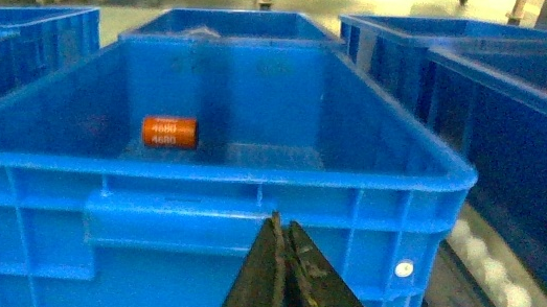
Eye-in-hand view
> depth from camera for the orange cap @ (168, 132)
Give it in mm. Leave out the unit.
604
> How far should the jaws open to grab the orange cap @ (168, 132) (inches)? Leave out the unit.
1.7
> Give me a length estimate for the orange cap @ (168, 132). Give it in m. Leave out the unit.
0.081
